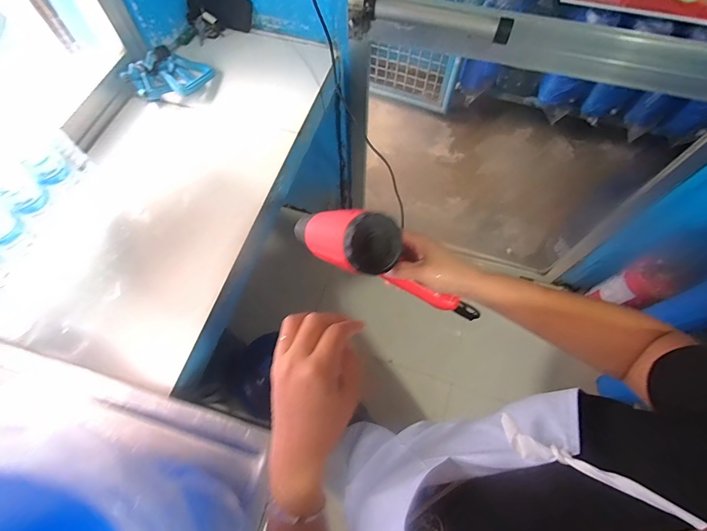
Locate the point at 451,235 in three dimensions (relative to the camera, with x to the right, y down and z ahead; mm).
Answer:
(433, -132, 1599)

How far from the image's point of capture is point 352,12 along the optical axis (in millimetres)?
772

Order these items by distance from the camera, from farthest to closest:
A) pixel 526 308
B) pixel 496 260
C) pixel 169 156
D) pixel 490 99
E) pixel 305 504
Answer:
pixel 490 99 > pixel 496 260 > pixel 169 156 > pixel 526 308 > pixel 305 504

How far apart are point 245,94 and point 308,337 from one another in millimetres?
762

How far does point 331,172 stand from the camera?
4.658ft

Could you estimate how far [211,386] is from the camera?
112.6cm

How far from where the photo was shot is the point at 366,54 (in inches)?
33.55

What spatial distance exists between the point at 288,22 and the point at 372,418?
1261 millimetres

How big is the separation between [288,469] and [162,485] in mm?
133

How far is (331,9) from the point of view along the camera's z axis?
83.8cm

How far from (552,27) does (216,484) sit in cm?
97.9

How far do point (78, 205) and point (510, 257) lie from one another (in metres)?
1.615

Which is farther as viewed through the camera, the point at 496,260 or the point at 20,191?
the point at 496,260

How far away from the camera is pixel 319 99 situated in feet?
2.933

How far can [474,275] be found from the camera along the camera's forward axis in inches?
17.29

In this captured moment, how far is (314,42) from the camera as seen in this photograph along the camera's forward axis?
89.6 centimetres

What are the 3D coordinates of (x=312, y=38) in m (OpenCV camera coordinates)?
(-0.105, -0.585, 0.928)

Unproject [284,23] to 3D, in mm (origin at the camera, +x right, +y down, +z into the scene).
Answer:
(-173, -612, 910)

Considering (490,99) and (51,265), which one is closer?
(51,265)

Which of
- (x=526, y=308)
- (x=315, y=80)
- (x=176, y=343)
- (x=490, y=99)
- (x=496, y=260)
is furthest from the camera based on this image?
(x=490, y=99)

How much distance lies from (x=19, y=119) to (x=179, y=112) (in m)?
0.284

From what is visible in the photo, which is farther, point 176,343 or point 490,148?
point 490,148

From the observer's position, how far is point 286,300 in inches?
54.78
